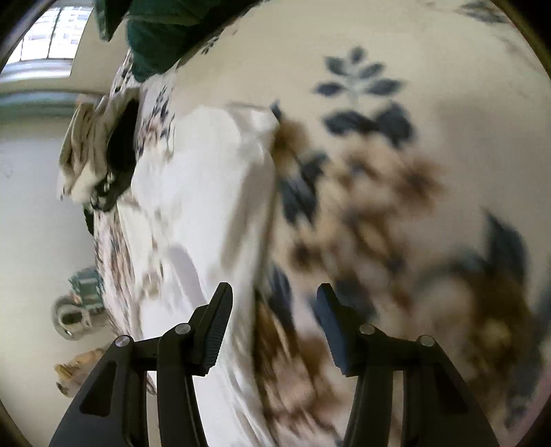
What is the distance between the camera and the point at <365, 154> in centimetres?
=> 11.0 centimeters
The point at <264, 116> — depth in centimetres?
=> 14.1 centimeters
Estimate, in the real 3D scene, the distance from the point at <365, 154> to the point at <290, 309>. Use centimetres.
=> 11.8 centimeters
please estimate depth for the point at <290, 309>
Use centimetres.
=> 15.0 centimeters
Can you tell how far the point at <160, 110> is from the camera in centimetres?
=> 28.2 centimeters
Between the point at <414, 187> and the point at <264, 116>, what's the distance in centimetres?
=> 11.4 centimeters
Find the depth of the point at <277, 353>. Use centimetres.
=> 16.0 centimeters
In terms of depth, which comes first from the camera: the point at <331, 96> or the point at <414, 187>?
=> The point at <414, 187>
